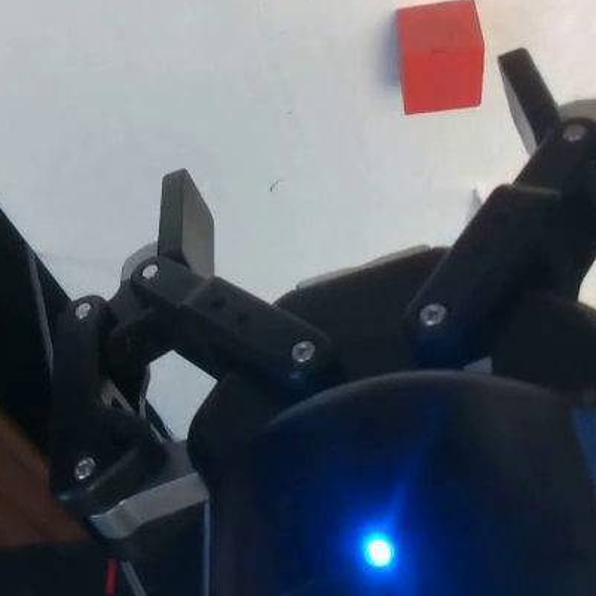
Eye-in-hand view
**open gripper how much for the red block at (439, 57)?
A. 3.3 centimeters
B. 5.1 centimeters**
B

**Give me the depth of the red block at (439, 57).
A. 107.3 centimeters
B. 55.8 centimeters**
B

